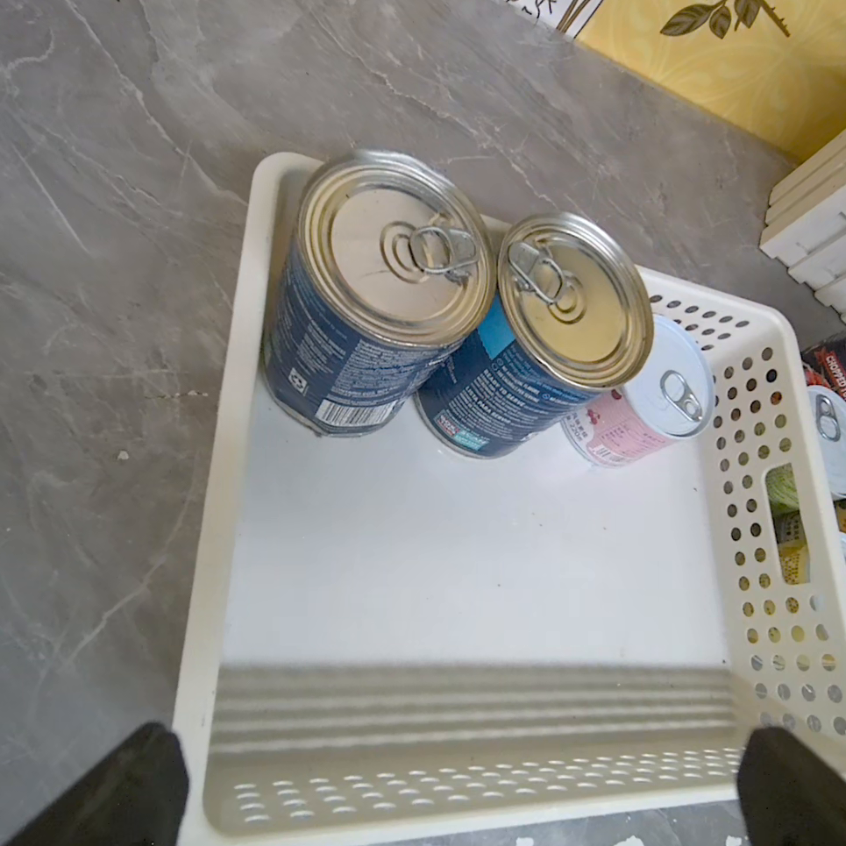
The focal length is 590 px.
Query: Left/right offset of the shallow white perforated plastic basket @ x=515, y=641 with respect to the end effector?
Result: Right: 3.5 centimeters
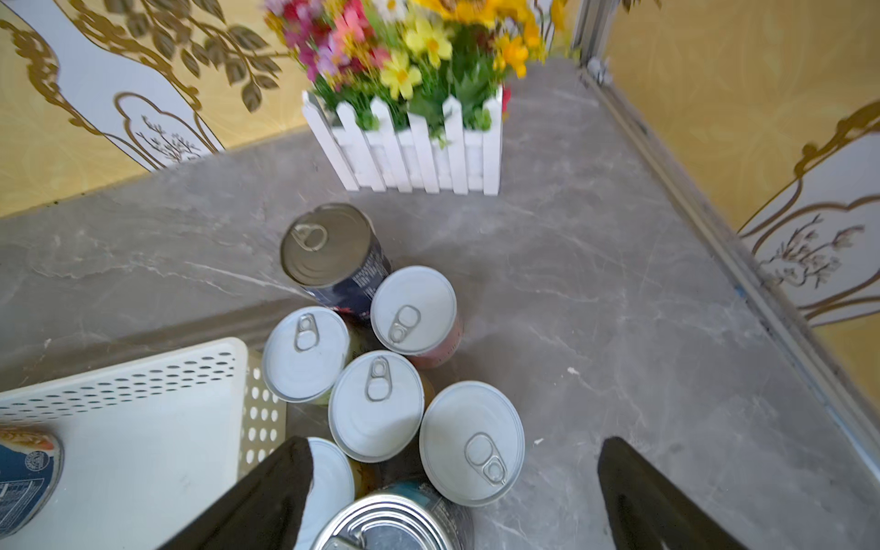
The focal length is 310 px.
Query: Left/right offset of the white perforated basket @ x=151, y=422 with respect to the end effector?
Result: Left: 29.8 centimeters
